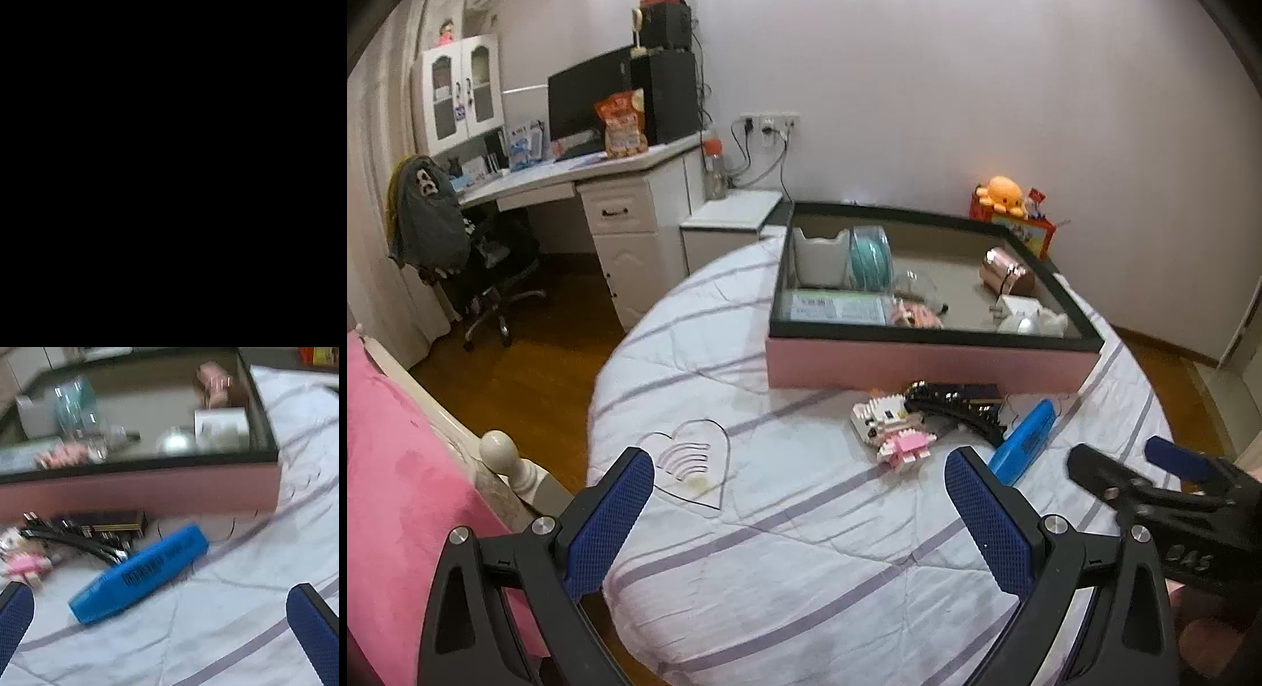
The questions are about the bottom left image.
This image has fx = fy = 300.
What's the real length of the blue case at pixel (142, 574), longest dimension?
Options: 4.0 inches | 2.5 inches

4.0 inches

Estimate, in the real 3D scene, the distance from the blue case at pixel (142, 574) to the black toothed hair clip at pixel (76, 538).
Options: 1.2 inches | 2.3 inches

2.3 inches

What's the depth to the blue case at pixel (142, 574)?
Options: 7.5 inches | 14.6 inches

7.5 inches

